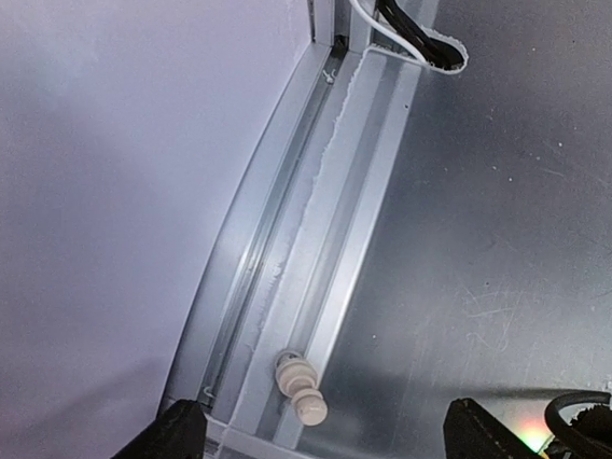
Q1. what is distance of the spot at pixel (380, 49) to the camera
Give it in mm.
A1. 171 mm

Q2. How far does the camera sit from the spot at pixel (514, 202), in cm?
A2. 15.3 cm

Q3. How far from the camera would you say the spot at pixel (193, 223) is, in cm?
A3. 13.3 cm

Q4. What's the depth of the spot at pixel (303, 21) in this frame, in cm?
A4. 16.0 cm

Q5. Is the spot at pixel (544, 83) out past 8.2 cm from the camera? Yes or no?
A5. Yes

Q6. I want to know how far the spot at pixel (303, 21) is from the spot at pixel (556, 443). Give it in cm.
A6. 24.0 cm

